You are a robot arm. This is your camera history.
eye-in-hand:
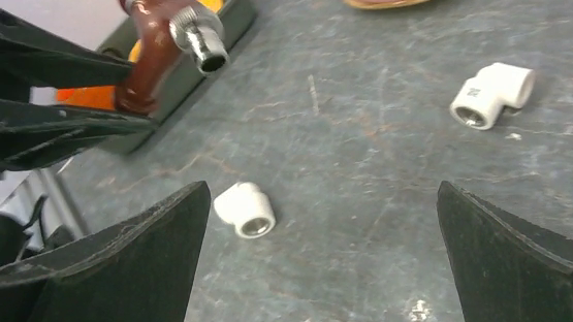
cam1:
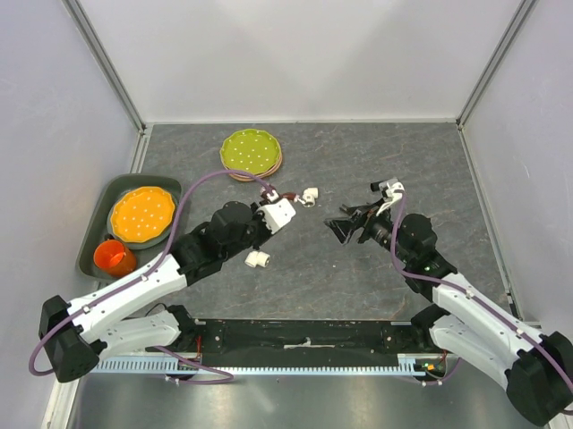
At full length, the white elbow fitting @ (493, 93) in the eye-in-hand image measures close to 7 cm.
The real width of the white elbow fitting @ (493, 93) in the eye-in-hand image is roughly 4 cm.
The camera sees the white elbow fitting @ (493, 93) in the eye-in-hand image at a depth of 33 cm.
